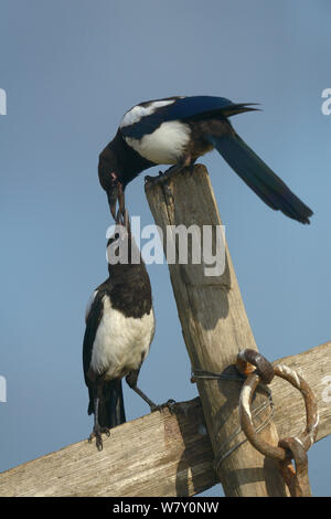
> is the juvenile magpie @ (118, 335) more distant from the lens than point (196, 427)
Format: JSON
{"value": true}
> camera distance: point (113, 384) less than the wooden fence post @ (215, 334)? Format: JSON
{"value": false}
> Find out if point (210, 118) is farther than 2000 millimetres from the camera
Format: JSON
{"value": false}
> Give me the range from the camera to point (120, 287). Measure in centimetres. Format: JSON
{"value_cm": 150.9}
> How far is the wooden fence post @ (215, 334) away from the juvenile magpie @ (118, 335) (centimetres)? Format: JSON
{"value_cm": 42.8}
